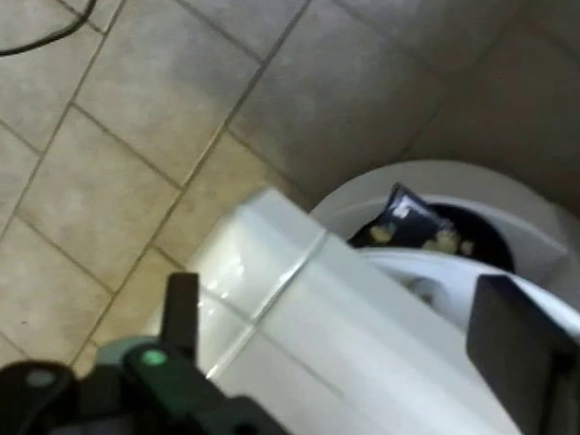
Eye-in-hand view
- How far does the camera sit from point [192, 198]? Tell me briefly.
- The camera depth at point [192, 198] is 1.42 m.
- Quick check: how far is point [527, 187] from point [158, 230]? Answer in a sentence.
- The actual distance between point [527, 187] and point [158, 230] is close to 0.72 m.
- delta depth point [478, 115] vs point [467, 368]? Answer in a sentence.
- Relative to the camera, point [478, 115] is deeper than point [467, 368] by 0.86 m.
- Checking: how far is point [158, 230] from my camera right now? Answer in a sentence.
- Seen from the camera, point [158, 230] lies at a depth of 1.46 m.
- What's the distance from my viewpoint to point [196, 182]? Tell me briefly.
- Point [196, 182] sits 1.41 m from the camera.
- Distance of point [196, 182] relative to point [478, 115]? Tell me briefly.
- The straight-line distance between point [478, 115] and point [196, 182] is 0.55 m.
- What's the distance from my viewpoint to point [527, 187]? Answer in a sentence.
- Seen from the camera, point [527, 187] lies at a depth of 1.26 m.
